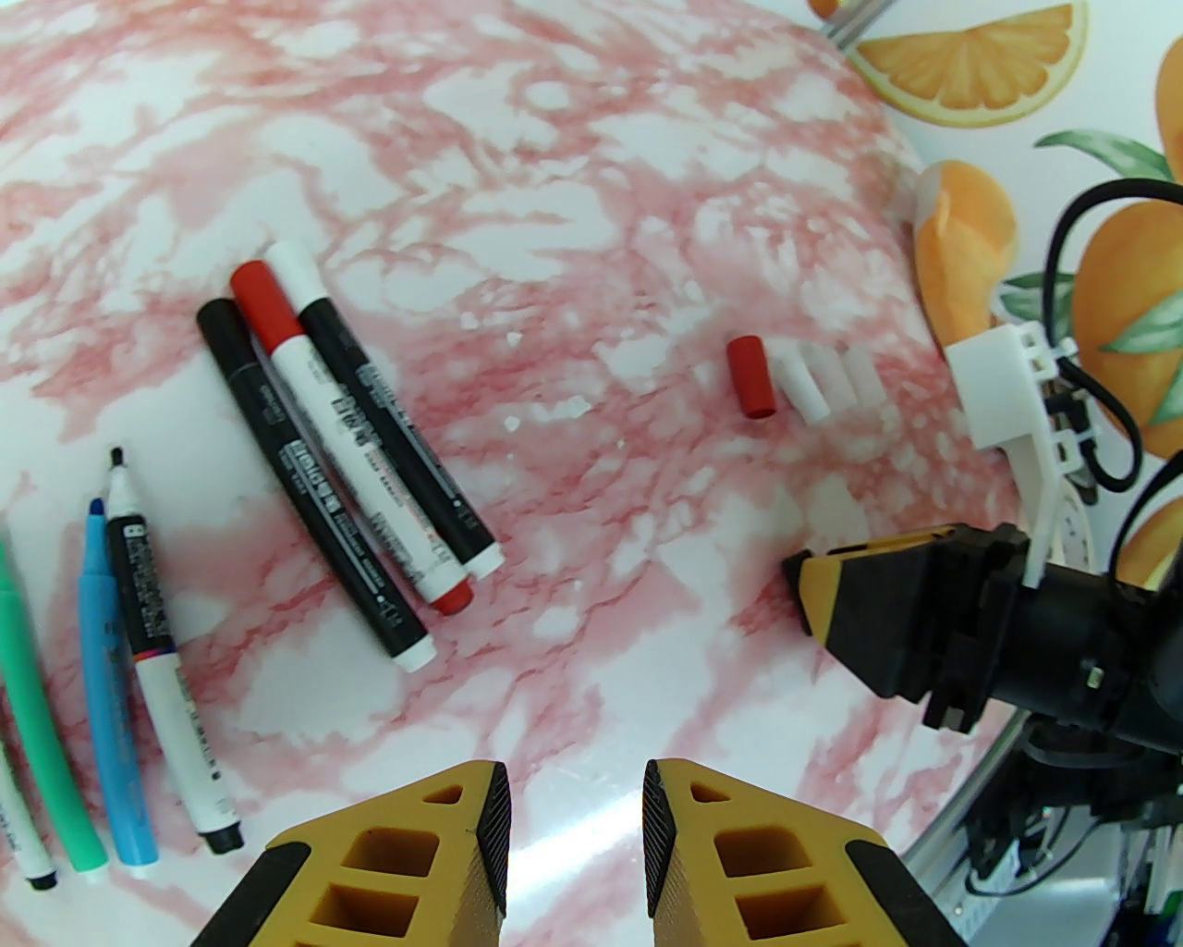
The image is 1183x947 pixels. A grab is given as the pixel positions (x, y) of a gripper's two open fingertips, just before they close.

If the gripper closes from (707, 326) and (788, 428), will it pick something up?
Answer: Yes

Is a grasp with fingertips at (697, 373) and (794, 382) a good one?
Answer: No

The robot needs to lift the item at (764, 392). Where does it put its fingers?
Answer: [[726, 309], [763, 461]]

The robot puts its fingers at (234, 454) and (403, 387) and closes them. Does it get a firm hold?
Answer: Yes

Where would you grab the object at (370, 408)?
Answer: [[243, 490], [416, 392]]

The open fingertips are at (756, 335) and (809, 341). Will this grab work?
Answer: No

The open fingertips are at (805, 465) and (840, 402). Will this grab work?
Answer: No

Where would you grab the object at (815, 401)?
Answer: [[757, 340], [831, 451]]

